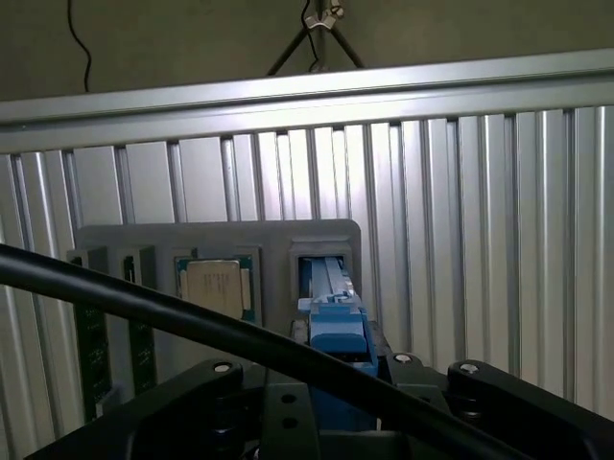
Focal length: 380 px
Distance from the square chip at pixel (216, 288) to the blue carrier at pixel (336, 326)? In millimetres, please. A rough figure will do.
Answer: 150 mm
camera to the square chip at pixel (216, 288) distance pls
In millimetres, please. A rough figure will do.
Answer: 259 mm
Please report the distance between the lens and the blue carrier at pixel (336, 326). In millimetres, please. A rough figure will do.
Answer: 128 mm
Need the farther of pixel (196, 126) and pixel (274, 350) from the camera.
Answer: Pixel (196, 126)
